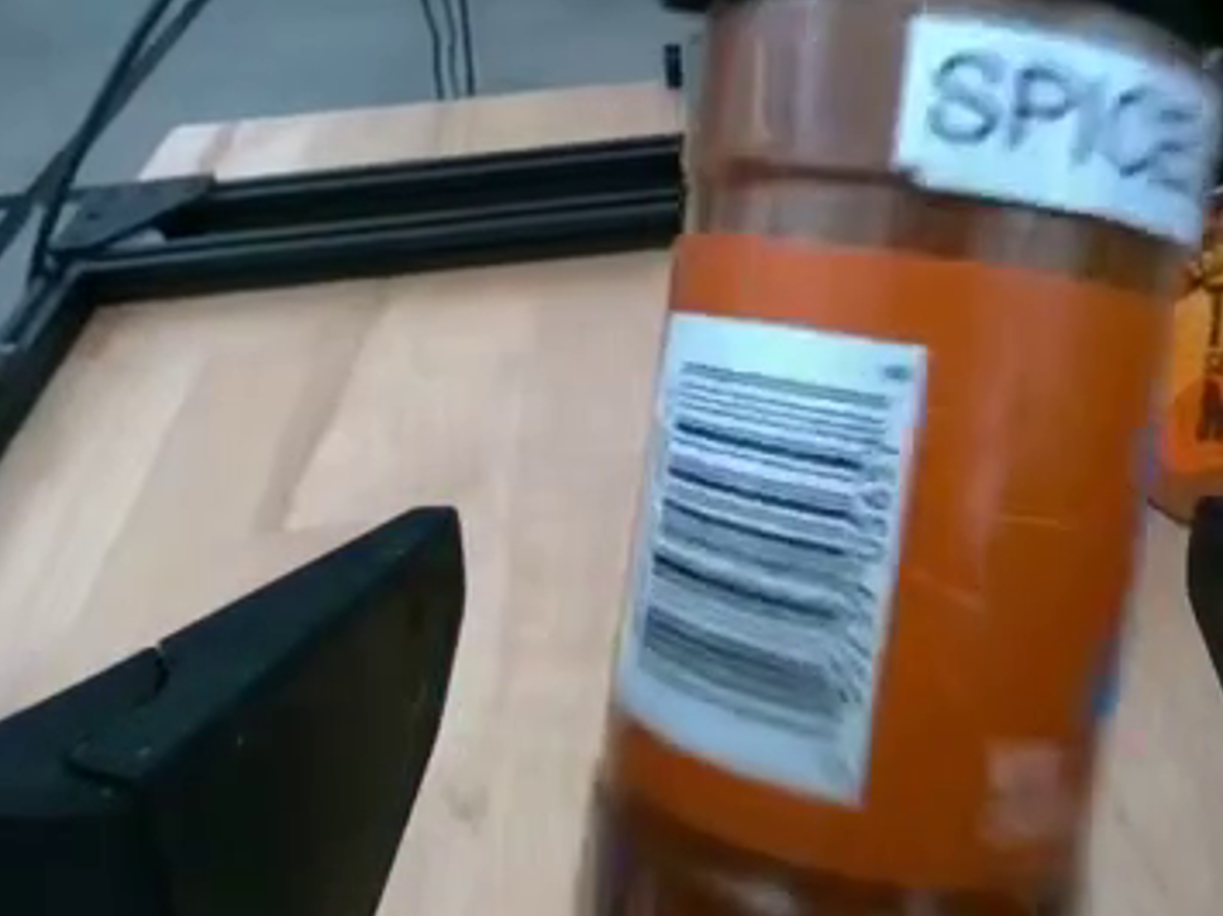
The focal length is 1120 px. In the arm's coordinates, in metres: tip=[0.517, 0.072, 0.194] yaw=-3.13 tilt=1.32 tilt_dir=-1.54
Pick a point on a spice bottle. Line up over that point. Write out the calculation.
Spice bottle: pixel (862, 538)
Going straight down, the gripper lands at: (818, 536)
Gap right in the picture ≈ 0.003 m
Gap up in the picture ≈ -0.023 m
Picture right, in the arm's axes = (cos(yaw), sin(yaw)) = (cos(-3.13), sin(-3.13)) = (-1.000, -0.012)
Picture up, in the arm's axes = (-sin(yaw), cos(yaw)) = (0.012, -1.000)
Move = gap right × picture right + gap up × picture up = 0.003 × (-1.000, -0.012) + (-0.023) × (0.012, -1.000) = (-0.003, 0.023) m
New position = tip + move = (0.517, 0.072) + (-0.003, 0.023) = (0.514, 0.095) m
Length of the move = √((-0.003)² + 0.023²) = 0.023 m
Already lined up (within 0.02 m)? 0.023 ≥ 0.02, so no
